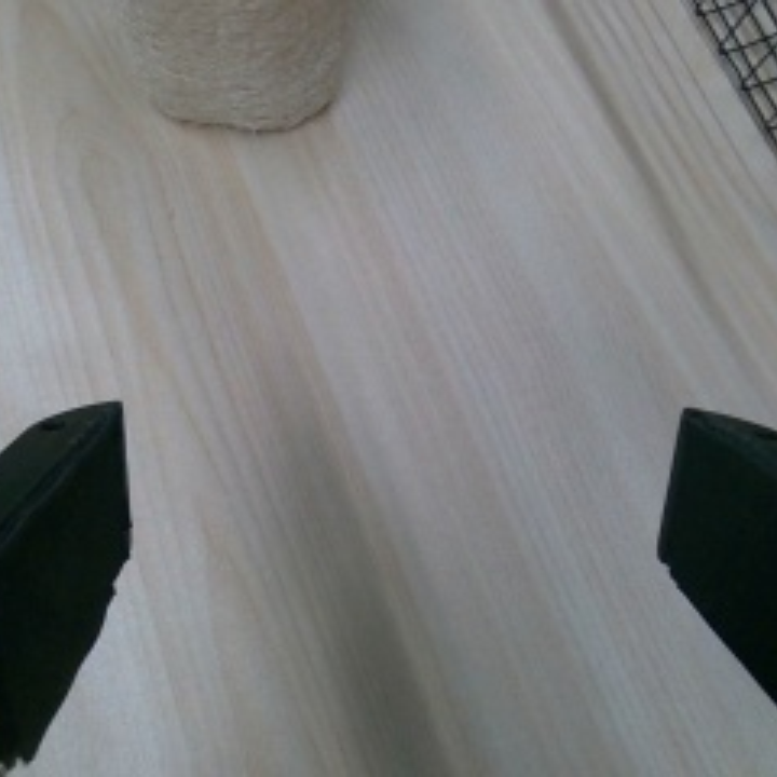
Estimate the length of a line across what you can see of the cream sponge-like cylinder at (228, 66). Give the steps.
Actual size ≈ 5.0 cm
Edges: (140, 66), (341, 66)
Size in pixels = 341 − 140 = 201 px
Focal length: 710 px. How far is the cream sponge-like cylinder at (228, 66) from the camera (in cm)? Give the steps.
Distance = focal length × actual size ÷ size in pixels = 710 × 5.0 ÷ 201 = 17.7 cm
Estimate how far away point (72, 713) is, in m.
0.154
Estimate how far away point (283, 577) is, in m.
0.162
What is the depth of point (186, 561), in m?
0.162
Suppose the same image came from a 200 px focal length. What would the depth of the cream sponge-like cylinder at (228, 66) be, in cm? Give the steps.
Distance = focal length × actual size ÷ size in pixels = 200 × 5.0 ÷ 201 = 5.0 cm
